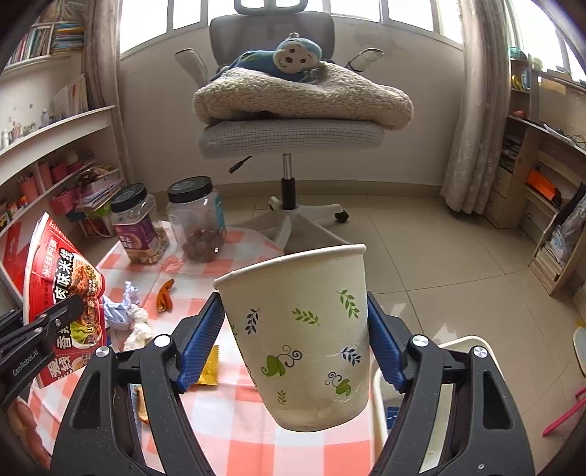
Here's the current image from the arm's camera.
the spot at pixel (328, 132) or the leaf-printed white paper cup near (299, 337) nearer to camera
Answer in a sentence. Looking at the spot at pixel (328, 132) and the leaf-printed white paper cup near (299, 337), the camera sits closer to the leaf-printed white paper cup near (299, 337).
the spot at pixel (404, 271) or the spot at pixel (264, 204) nearer to camera
Answer in a sentence. Looking at the spot at pixel (404, 271) and the spot at pixel (264, 204), the camera sits closer to the spot at pixel (404, 271).
the spot at pixel (478, 173) or the spot at pixel (213, 378) nearer to camera
Answer in a sentence. Looking at the spot at pixel (478, 173) and the spot at pixel (213, 378), the camera sits closer to the spot at pixel (213, 378).
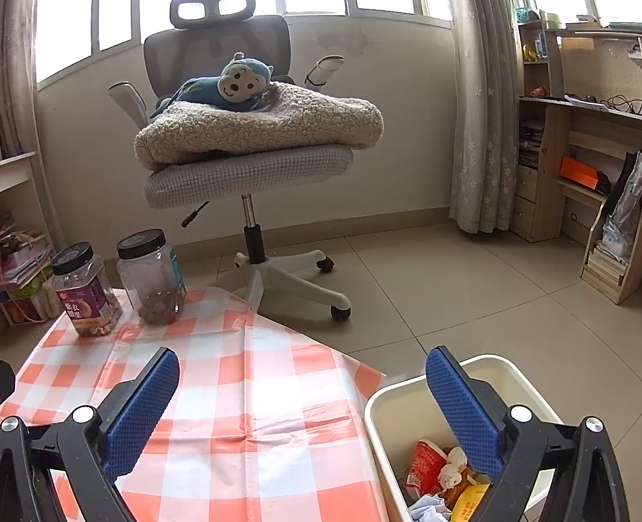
the orange-and-white checked tablecloth near (226, 438) or the spot at pixel (442, 335) nearer to camera
Answer in a sentence. Looking at the orange-and-white checked tablecloth near (226, 438) and the spot at pixel (442, 335), the camera sits closer to the orange-and-white checked tablecloth near (226, 438).
the spot at pixel (392, 260) or the cream plastic waste bin near (408, 403) nearer to camera
Answer in a sentence. Looking at the spot at pixel (392, 260) and the cream plastic waste bin near (408, 403), the camera sits closer to the cream plastic waste bin near (408, 403).
the spot at pixel (89, 199) or the spot at pixel (169, 264) nearer to camera
Answer in a sentence. Looking at the spot at pixel (89, 199) and the spot at pixel (169, 264), the camera sits closer to the spot at pixel (169, 264).
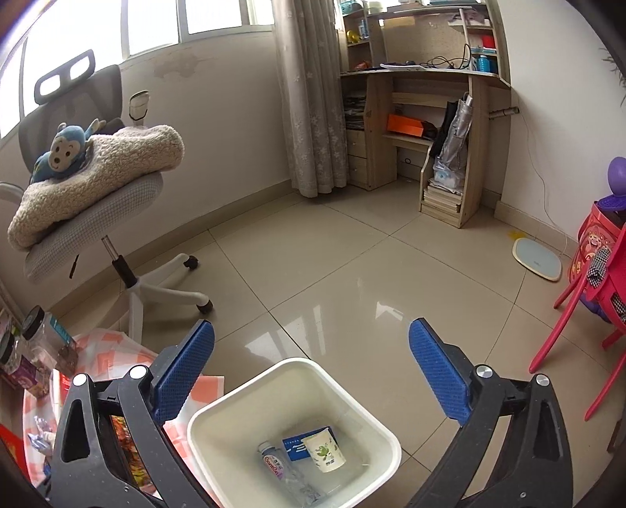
the wooden desk shelf near (430, 117) or the spot at pixel (221, 75) nearer to camera
Answer in a sentence. Looking at the wooden desk shelf near (430, 117) and the spot at pixel (221, 75), the camera sits closer to the spot at pixel (221, 75).
the spot at pixel (349, 334) or the bin near (219, 414) nearer to camera
Answer in a sentence. Looking at the spot at pixel (349, 334) and the bin near (219, 414), the camera sits closer to the bin near (219, 414).
the blue packet near (297, 446) or the spot at pixel (188, 183) nearer to camera
Answer in a sentence. Looking at the blue packet near (297, 446) and the spot at pixel (188, 183), the camera sits closer to the blue packet near (297, 446).
